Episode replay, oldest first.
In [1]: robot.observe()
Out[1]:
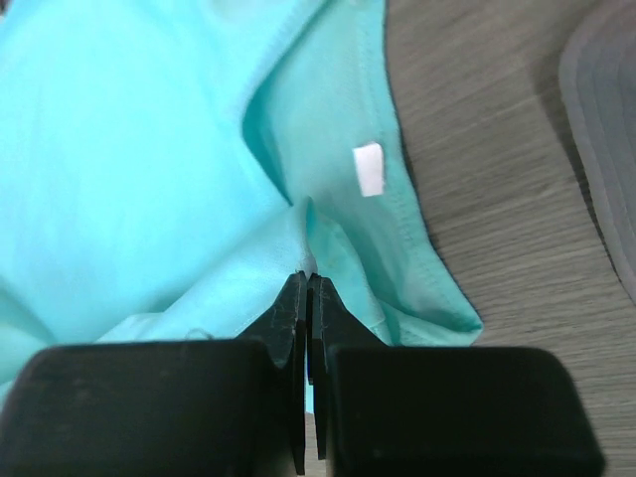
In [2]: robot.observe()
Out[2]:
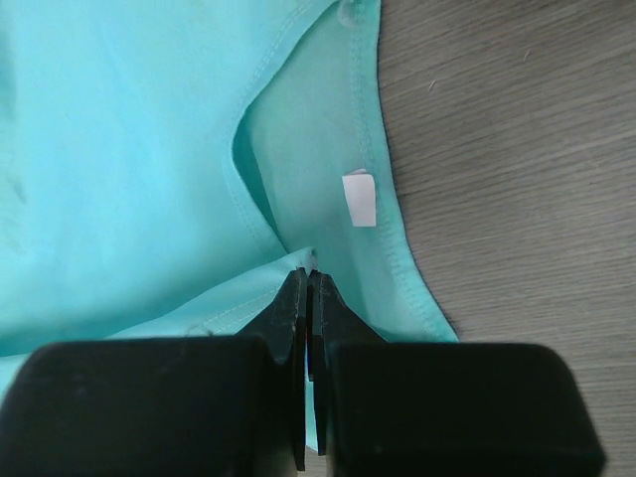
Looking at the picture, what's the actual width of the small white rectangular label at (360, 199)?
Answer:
1.5 centimetres
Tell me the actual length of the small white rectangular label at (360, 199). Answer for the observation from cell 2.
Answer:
2.9 centimetres
